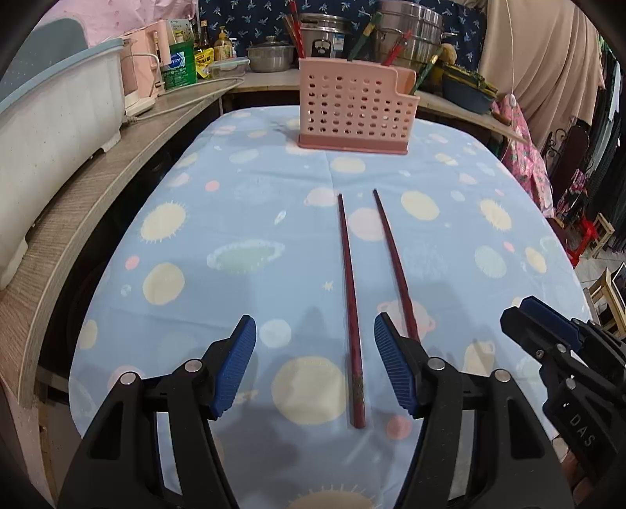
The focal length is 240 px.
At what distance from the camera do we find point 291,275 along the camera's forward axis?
20.9 cm

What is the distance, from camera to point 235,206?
263 millimetres

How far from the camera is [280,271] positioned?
0.21 meters

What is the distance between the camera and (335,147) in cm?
35.4

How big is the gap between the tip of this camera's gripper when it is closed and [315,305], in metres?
0.06

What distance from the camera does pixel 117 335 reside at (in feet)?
0.52

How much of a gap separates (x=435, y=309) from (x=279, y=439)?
0.541 ft

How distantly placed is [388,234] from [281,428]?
7.96 inches

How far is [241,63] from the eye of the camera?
61.2cm

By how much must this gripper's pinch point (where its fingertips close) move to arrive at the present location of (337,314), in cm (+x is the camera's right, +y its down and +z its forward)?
(1.9, 1.4, 5.8)

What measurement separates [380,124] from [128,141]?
408 mm

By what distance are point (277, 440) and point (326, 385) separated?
5.4 cm

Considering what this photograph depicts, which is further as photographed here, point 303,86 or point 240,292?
point 303,86

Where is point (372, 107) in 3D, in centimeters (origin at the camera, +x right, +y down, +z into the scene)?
(8.6, -21.5, 29.9)

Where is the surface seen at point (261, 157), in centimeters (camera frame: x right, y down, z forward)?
(-7.7, -14.2, 33.2)

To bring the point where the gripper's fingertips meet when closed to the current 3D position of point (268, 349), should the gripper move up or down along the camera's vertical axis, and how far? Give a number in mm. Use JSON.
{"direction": "down", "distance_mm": 37}

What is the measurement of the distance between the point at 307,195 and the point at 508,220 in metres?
0.30

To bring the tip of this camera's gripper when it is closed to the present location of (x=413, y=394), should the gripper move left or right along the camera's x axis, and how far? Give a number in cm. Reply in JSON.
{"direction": "right", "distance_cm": 3.2}

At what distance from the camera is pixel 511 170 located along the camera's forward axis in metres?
0.72

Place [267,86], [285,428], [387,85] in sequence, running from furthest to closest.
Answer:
1. [267,86]
2. [387,85]
3. [285,428]

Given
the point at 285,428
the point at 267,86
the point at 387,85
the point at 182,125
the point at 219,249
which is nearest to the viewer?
the point at 285,428

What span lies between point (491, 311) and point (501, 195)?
254 millimetres

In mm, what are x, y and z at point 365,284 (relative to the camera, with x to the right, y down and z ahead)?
(45, 27, 206)

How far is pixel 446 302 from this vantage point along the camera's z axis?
0.20 m

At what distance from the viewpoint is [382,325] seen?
0.340ft

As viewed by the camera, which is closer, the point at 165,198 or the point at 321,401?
the point at 321,401

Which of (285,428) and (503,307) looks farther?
(503,307)
